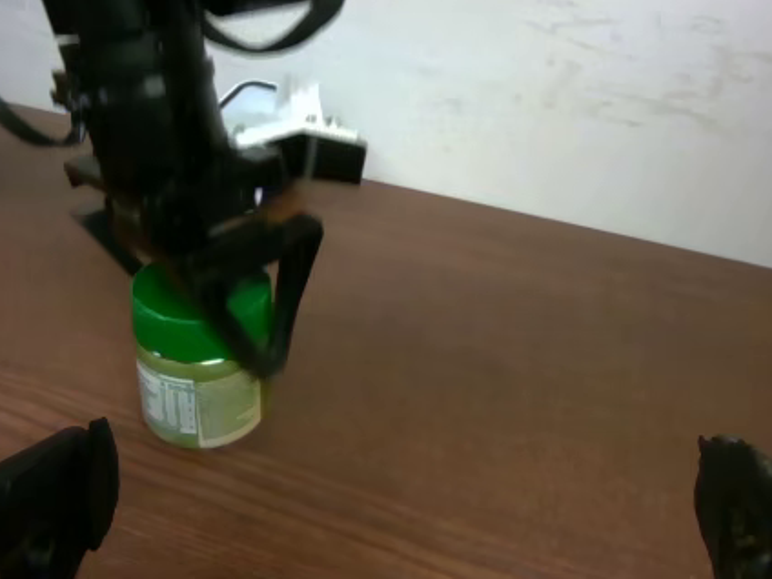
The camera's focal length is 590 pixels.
Prompt: Say how far the tool tip is from the smooth green lid at <173, 332>. Roughly is fine.
Response: 19 centimetres

